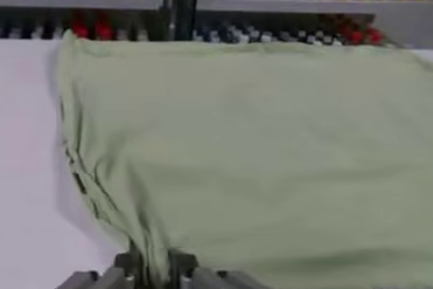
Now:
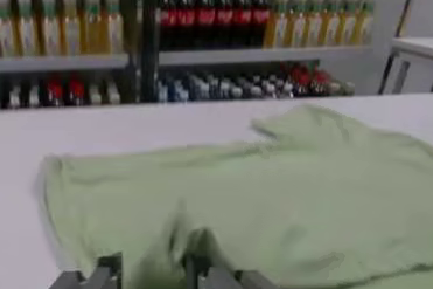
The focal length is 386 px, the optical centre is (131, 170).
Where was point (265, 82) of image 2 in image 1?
[311, 38]
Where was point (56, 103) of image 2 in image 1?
hidden
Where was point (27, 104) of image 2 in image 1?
hidden
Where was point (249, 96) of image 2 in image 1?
hidden
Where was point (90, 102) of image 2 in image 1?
hidden
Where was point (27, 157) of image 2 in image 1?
[46, 90]
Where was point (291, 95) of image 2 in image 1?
hidden
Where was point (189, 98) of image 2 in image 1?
hidden
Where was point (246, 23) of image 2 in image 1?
out of view
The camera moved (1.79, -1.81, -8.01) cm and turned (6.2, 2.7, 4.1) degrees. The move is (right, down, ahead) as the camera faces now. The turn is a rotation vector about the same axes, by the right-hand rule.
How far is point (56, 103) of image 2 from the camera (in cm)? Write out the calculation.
Match in image 1: hidden, so can't triangulate
Depth ≈ 140.8 cm
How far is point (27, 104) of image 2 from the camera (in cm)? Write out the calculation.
Match in image 1: hidden, so can't triangulate
Depth ≈ 141.5 cm
